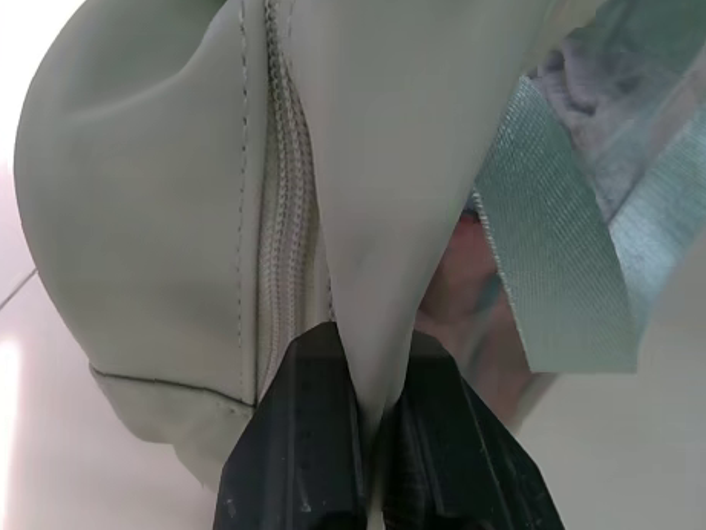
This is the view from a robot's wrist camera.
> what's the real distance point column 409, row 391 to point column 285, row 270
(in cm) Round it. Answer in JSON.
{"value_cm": 4}
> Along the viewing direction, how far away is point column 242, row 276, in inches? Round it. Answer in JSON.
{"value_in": 4}
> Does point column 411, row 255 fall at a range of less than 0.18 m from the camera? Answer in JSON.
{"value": true}
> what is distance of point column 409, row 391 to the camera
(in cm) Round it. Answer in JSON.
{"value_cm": 7}
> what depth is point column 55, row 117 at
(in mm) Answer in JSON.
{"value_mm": 112}
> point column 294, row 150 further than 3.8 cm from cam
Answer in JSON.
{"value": true}
